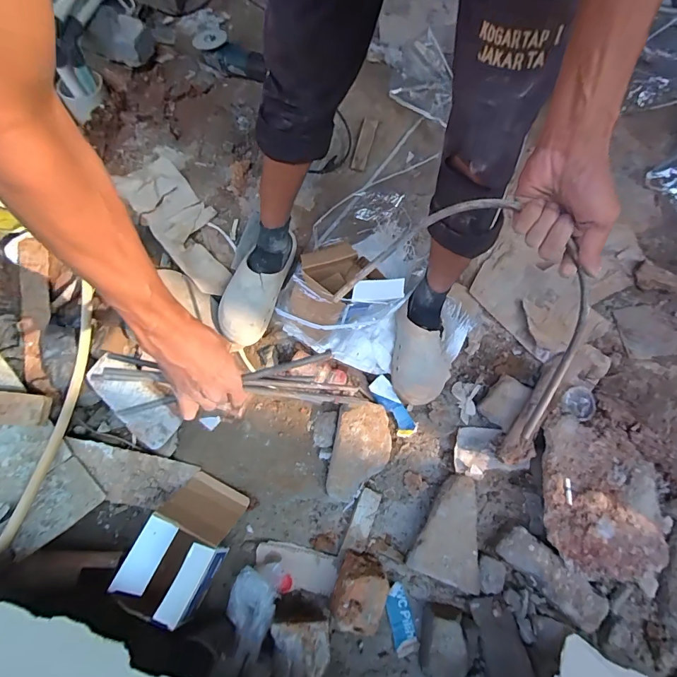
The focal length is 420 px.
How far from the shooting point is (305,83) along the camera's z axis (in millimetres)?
601

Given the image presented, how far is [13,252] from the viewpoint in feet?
2.976

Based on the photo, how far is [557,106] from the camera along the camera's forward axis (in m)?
0.383

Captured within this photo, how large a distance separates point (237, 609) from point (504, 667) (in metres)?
0.475

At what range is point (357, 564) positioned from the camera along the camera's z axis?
2.464ft

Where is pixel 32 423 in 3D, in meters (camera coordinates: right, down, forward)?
(-0.555, 0.155, 0.754)

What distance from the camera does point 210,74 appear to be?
3.703 ft

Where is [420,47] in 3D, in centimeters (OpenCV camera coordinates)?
(20.3, -71.6, 102.3)

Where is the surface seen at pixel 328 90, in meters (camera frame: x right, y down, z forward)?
(-0.015, -0.371, 0.621)

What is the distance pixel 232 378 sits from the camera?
0.502m

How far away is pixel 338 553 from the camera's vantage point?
2.593 ft

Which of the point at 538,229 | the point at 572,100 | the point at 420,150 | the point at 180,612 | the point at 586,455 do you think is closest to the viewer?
the point at 572,100

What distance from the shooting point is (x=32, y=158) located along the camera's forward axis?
10.85 inches

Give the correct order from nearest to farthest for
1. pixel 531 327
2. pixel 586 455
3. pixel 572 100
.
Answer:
pixel 572 100 < pixel 586 455 < pixel 531 327

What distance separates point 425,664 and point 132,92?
4.716 feet

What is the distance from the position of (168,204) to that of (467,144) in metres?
0.720

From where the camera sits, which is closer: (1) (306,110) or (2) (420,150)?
(1) (306,110)

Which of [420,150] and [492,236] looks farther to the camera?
[420,150]

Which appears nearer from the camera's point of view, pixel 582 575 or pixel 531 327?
pixel 582 575

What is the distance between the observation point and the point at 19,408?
2.458 feet

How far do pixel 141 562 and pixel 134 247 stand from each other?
1.794 ft

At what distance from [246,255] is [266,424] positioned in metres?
0.372

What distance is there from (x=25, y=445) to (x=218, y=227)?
1.923ft
